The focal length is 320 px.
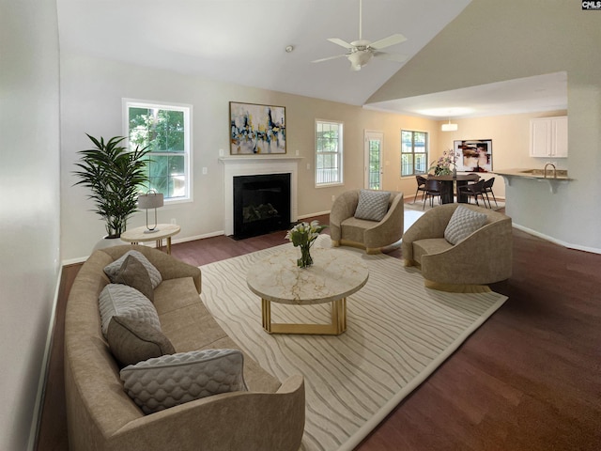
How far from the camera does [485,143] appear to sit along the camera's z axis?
9906 millimetres

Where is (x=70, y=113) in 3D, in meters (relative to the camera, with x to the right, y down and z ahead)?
(-3.05, -1.49, 4.26)

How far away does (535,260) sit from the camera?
13.9ft

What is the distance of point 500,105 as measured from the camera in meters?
7.98

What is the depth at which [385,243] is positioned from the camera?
4.51m

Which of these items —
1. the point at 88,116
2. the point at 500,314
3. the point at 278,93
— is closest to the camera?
the point at 500,314

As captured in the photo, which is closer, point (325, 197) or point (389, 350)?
point (389, 350)

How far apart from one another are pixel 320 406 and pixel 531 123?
394 inches

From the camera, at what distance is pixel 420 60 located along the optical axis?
6.75 metres

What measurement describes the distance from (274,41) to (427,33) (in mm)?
3187

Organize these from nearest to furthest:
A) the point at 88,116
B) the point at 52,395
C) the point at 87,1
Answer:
1. the point at 52,395
2. the point at 87,1
3. the point at 88,116

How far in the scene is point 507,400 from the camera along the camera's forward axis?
1866mm

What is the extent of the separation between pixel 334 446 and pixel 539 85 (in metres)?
6.86

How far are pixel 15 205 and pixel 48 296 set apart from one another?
4.75ft

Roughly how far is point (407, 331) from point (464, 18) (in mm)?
6105

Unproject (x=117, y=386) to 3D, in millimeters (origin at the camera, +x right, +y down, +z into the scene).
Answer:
(-626, 552, 1100)

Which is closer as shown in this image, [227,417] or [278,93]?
[227,417]

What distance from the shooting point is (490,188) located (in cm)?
859

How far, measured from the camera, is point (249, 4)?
13.6 feet

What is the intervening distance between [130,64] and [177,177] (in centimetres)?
173

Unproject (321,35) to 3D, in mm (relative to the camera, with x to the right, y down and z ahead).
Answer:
(344, -3095, 5219)

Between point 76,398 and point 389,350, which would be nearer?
point 76,398

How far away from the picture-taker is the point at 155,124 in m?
5.06
